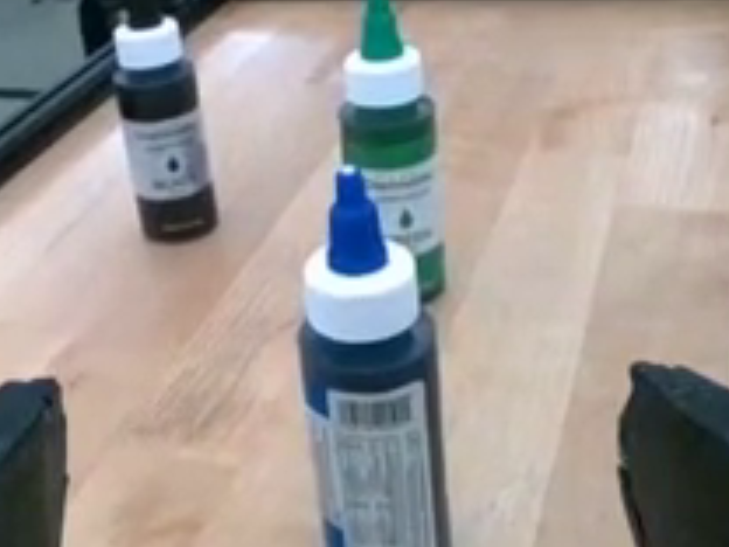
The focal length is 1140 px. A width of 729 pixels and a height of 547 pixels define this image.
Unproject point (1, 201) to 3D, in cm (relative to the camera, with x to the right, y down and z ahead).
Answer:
(-18.3, -3.6, 55.2)

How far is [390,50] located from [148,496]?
0.559ft

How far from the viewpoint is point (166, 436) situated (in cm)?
38.2

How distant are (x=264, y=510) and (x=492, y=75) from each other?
0.346 m

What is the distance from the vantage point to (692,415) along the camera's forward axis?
0.097 m

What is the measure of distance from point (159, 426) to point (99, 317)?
79 mm

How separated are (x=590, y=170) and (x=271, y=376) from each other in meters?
0.194

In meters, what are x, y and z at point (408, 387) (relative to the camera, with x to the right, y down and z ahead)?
(0.010, 0.027, 0.284)

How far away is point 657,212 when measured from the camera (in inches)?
19.06

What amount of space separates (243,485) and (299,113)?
29.4cm

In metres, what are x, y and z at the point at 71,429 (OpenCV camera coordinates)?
(-0.102, 0.054, 0.389)

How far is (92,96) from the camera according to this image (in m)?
0.648

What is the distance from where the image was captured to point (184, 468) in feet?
1.203

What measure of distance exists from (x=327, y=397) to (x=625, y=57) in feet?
1.338

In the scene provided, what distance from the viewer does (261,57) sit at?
0.695m

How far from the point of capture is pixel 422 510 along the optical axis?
30.3 cm

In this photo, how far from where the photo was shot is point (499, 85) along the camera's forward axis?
2.024ft

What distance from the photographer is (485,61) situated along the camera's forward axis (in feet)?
2.131
